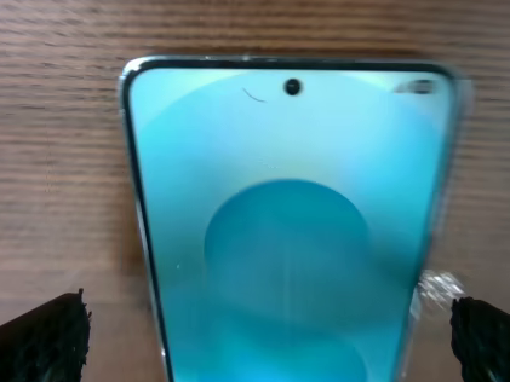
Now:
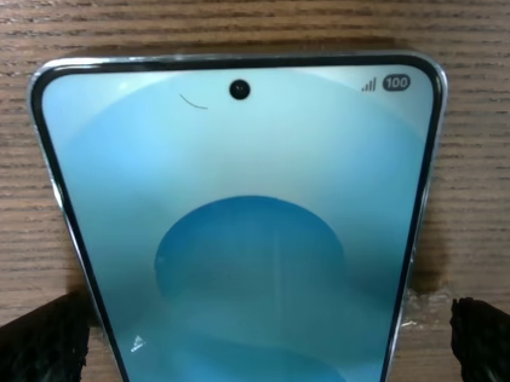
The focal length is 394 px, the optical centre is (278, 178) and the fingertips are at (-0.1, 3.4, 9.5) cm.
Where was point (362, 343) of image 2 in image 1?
[380, 321]
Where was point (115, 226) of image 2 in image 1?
[177, 200]
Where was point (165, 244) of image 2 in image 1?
[215, 221]
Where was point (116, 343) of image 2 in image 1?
[162, 310]
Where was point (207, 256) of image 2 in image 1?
[251, 233]
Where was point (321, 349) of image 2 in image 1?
[342, 326]
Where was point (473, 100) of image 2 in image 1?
[487, 108]
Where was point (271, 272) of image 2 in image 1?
[305, 250]
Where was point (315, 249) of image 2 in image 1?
[344, 230]
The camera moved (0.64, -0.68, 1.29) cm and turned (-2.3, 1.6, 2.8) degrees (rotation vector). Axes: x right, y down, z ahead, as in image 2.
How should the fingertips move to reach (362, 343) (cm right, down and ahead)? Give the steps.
In image 1: (380, 321)
Lens distortion: small
With the camera's turn undone = (380, 321) rotated by (2.3, -1.6, -2.8) degrees = (373, 298)
Parallax in y = 298 − 343 = -45 px
Pixels from centre = 298 − 178 = 120 px
Depth = (focal length × move down − pixels from centre × move ahead) ÷ parallax = (394 × (-0.68) − 120 × 1.29) ÷ (-45) = (-267.92 − 154.8) ÷ (-45) = -422.72 ÷ (-45) = 9.4 cm
Right of the camera = (x − centre x) × depth ÷ focal length = (362 − 278) × 9.4 ÷ 394 = 2.0 cm
Down from the camera = (y − centre y) × depth ÷ focal length = (343 − 178) × 9.4 ÷ 394 = 3.9 cm
From the fingertips = (right, down, depth) − fingertips = (2.0, 3.9, 9.4) − (-0.1, 3.4, 9.5) = (2.1, 0.5, -0.1) cm
Between the fingers? maybe
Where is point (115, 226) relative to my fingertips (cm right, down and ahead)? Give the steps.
In image 1: (177, 200)
Lens distortion: small
With the camera's turn undone = (177, 200) rotated by (2.3, -1.6, -2.8) degrees = (166, 189)
Parallax in x = 166 − 115 = 51 px
Pixels from centre = 166 − 278 = -112 px
Depth = (focal length × move right − pixels from centre × move ahead) ÷ parallax = (394 × 0.64 − (-112) × 1.29) ÷ 51 = (252.16 − (-144.48)) ÷ 51 = 396.64 ÷ 51 = 7.8 cm
Right of the camera = (x − centre x) × depth ÷ focal length = (115 − 278) × 7.8 ÷ 394 = -3.2 cm
Down from the camera = (y − centre y) × depth ÷ focal length = (226 − 178) × 7.8 ÷ 394 = 1.0 cm
From the fingertips = (right, down, depth) − fingertips = (-3.2, 1.0, 7.8) − (-0.1, 3.4, 9.5) = (-3.1, -2.4, -1.7) cm
Between the fingers? no
